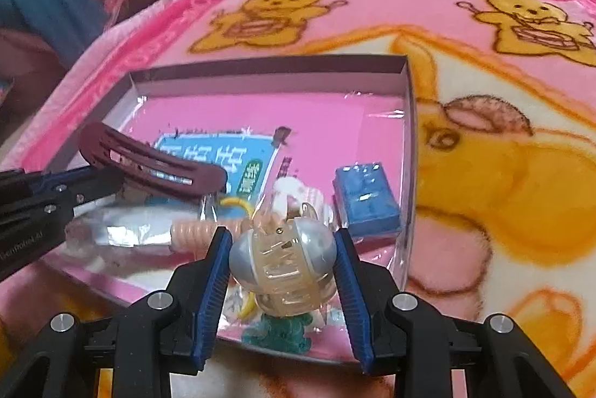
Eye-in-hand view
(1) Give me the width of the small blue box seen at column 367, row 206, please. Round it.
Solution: It measures about 3cm.
